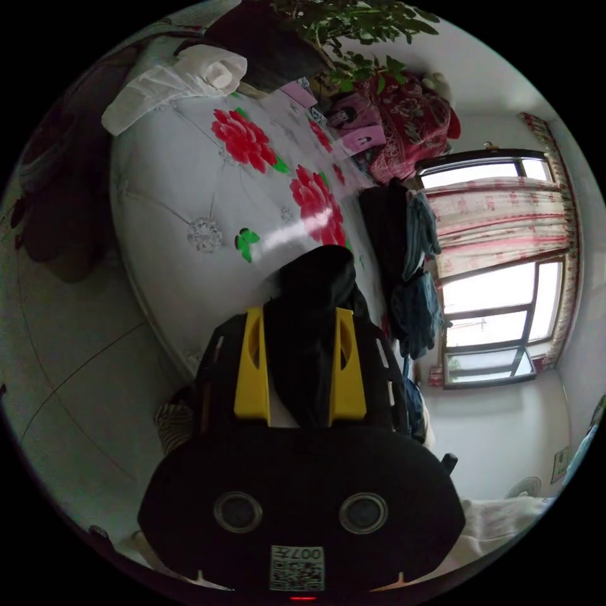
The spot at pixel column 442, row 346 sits 7.4 feet from the camera.
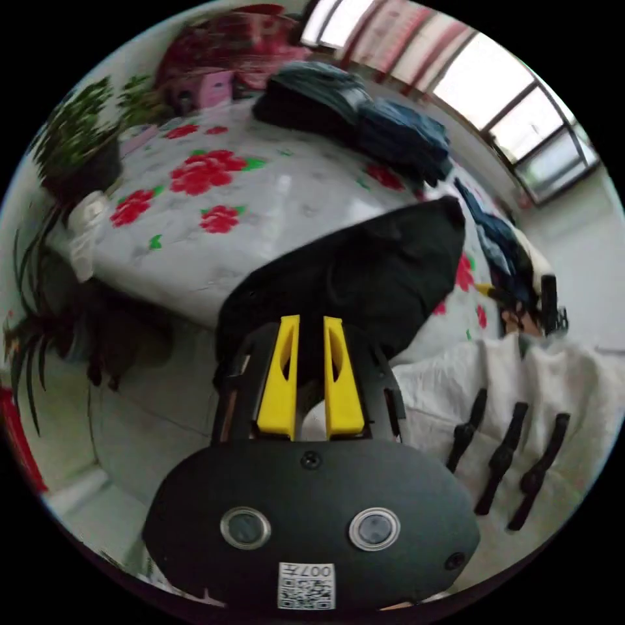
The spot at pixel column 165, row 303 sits 0.7 feet from the camera.
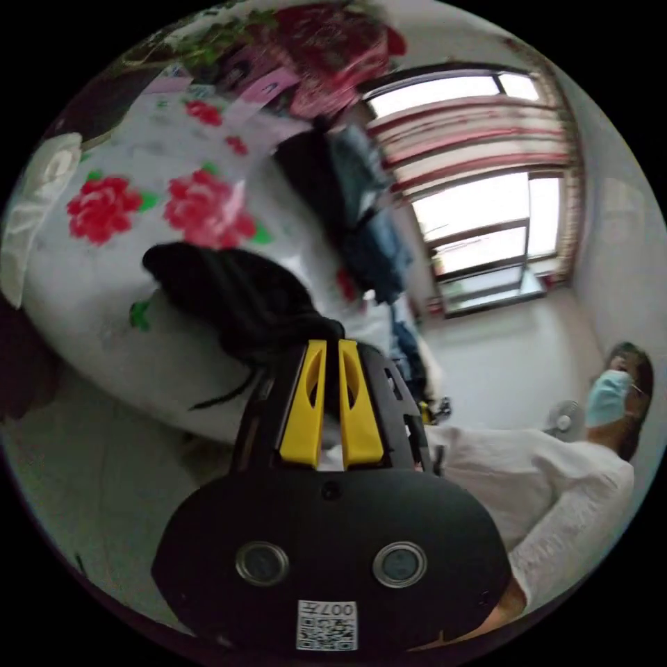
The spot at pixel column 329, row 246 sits 2.5 feet from the camera.
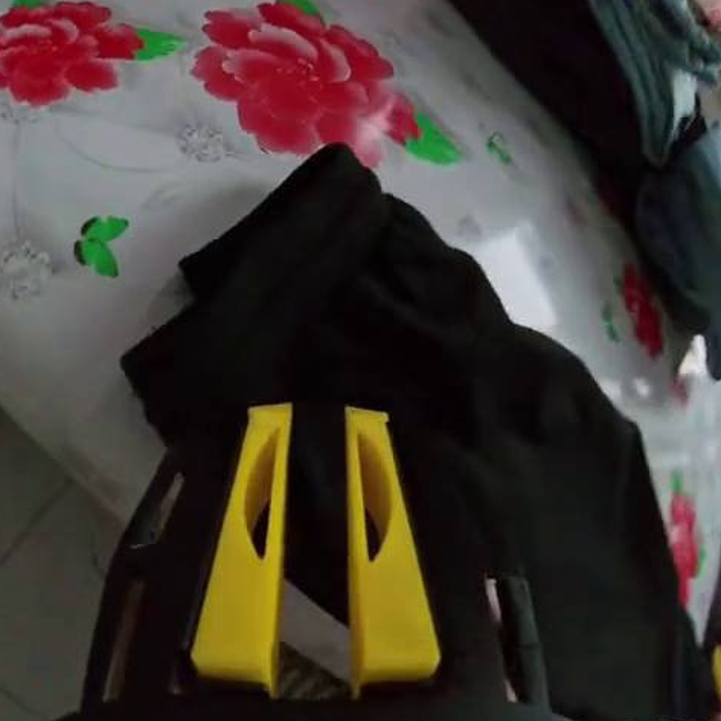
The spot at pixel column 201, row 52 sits 1.0 feet from the camera.
